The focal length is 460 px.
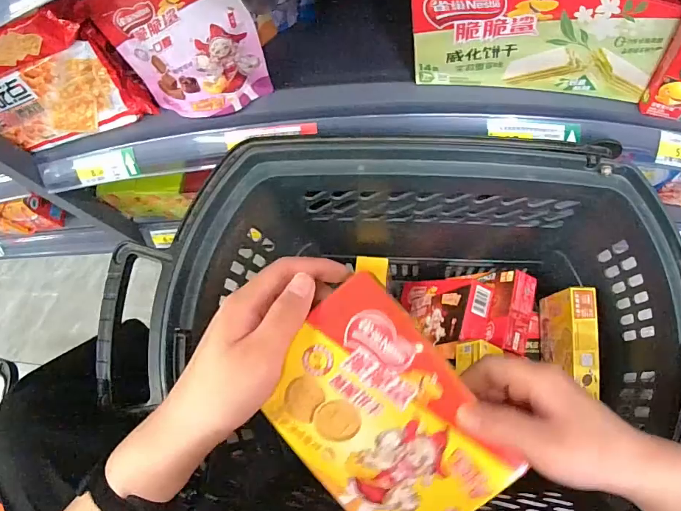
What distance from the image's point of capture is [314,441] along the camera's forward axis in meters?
0.235

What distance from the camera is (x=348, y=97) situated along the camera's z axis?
0.426 m

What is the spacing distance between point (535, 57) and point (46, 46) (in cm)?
44.6

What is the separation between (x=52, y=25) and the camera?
11.67 inches

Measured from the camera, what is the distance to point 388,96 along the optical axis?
42.0 centimetres

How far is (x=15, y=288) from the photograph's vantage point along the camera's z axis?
95.1 centimetres

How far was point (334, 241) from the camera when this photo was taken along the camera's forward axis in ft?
2.021

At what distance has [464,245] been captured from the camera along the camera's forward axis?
605 mm

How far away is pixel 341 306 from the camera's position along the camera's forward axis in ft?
0.791

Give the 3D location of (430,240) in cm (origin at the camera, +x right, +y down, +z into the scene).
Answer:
(11.9, -2.1, 59.9)

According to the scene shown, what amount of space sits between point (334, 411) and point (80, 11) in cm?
38.3

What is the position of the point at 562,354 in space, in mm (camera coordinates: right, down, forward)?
(262, 113, 481)

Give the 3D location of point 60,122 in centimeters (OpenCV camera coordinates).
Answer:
(-32.4, -16.1, 43.9)

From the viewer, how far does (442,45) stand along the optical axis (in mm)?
361
